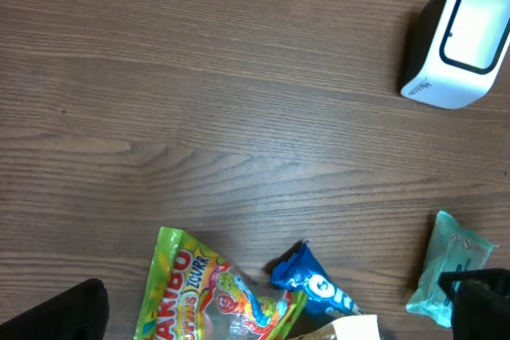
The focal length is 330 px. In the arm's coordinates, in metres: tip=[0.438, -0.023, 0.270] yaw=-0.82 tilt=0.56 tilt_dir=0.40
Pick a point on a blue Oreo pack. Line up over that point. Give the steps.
Blue Oreo pack: pixel (299, 273)
Going straight down, the gripper lands at: (223, 227)
Gap right in the image ≈ 0.080 m
Gap up in the image ≈ -0.046 m
Image right, in the arm's axes = (cos(yaw), sin(yaw)) = (cos(-0.82), sin(-0.82)) = (0.682, -0.731)
Image up, in the arm's axes = (-sin(yaw), cos(yaw)) = (0.731, 0.682)
Move = gap right × image right + gap up × image up = 0.080 × (0.682, -0.731) + (-0.046) × (0.731, 0.682) = (0.021, -0.090) m
Goal = tip + move = (0.438, -0.023) + (0.021, -0.090) = (0.459, -0.113) m
Distance to move = √(0.021² + (-0.090)²) = 0.092 m
Lined up before moving (within 0.02 m)? 0.092 ≥ 0.02, so no
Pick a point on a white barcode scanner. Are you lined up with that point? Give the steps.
White barcode scanner: pixel (463, 31)
Going straight down, the gripper lands at: (223, 227)
Gap right in the image ≈ 0.247 m
Gap up in the image ≈ 0.214 m
Image right, in the arm's axes = (cos(yaw), sin(yaw)) = (cos(-0.82), sin(-0.82)) = (0.682, -0.731)
Image up, in the arm's axes = (-sin(yaw), cos(yaw)) = (0.731, 0.682)
Move = gap right × image right + gap up × image up = 0.247 × (0.682, -0.731) + 0.214 × (0.731, 0.682) = (0.325, -0.035) m
Goal = tip + move = (0.438, -0.023) + (0.325, -0.035) = (0.763, -0.058) m
Distance to move = √(0.325² + (-0.035)²) = 0.327 m
Lined up (within 0.02 m)? 0.327 ≥ 0.02, so no
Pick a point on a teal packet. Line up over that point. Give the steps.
Teal packet: pixel (459, 251)
Going straight down, the gripper lands at: (223, 227)
Gap right in the image ≈ 0.270 m
Gap up in the image ≈ -0.025 m
Image right, in the arm's axes = (cos(yaw), sin(yaw)) = (cos(-0.82), sin(-0.82)) = (0.682, -0.731)
Image up, in the arm's axes = (-sin(yaw), cos(yaw)) = (0.731, 0.682)
Move = gap right × image right + gap up × image up = 0.270 × (0.682, -0.731) + (-0.025) × (0.731, 0.682) = (0.166, -0.214) m
Goal = tip + move = (0.438, -0.023) + (0.166, -0.214) = (0.604, -0.237) m
Distance to move = √(0.166² + (-0.214)²) = 0.271 m
Lined up before moving (within 0.02 m)? 0.271 ≥ 0.02, so no
